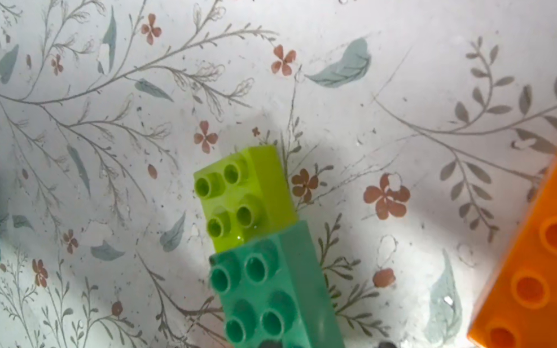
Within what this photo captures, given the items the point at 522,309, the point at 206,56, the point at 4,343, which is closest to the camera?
the point at 522,309

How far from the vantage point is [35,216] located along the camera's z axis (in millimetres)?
286

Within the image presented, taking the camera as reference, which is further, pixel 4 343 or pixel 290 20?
pixel 4 343

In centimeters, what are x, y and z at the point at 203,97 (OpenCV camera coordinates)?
(-3.5, -3.5, 18.7)

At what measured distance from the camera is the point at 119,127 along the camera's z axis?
22.6cm

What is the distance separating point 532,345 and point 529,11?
9.2cm

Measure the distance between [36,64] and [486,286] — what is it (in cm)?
28.8

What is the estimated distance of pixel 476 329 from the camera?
109 mm

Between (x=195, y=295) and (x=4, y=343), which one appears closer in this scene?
(x=195, y=295)

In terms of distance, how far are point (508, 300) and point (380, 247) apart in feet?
0.16

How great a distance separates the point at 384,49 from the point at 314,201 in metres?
0.06

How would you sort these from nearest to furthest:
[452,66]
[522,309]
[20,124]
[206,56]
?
[522,309], [452,66], [206,56], [20,124]

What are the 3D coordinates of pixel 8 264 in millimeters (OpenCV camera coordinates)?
(-197, 62, 315)

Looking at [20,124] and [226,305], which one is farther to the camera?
[20,124]

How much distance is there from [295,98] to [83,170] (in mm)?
156

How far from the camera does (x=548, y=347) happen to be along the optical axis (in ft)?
0.32

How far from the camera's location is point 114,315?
24.5cm

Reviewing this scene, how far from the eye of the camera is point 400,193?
137 millimetres

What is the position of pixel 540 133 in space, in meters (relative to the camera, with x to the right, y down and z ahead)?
(0.083, -0.012, 0.109)

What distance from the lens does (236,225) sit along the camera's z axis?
0.15 m

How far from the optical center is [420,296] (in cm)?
13.7

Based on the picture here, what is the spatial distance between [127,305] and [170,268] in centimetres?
4.4

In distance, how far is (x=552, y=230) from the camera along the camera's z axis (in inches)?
3.68
